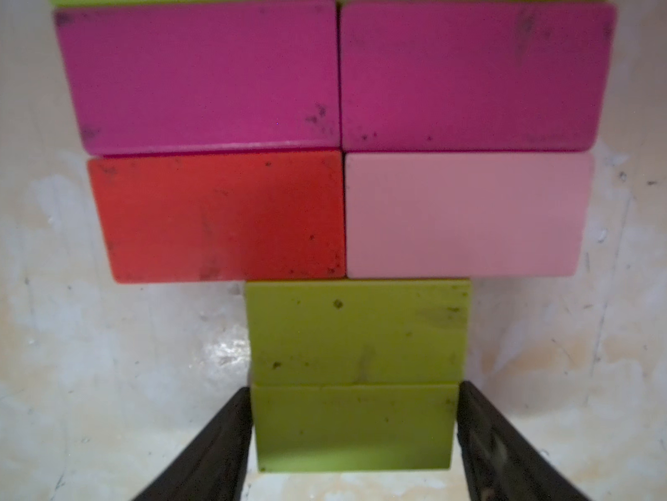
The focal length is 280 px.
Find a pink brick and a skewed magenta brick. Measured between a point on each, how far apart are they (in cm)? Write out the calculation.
Pink brick: pixel (446, 214), depth ≈ 7.1 cm
Skewed magenta brick: pixel (469, 75), depth ≈ 6.3 cm
Offset across the image ≈ 2.9 cm
Depth offset = 7.1 - 6.3 = 0.8 cm
Straight-line distance = √(offset across the image² + depth offset²) = √(2.9² + 0.8²) = 3.0 cm
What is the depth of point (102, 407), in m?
0.099
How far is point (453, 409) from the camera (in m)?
0.084
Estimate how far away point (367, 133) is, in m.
0.066
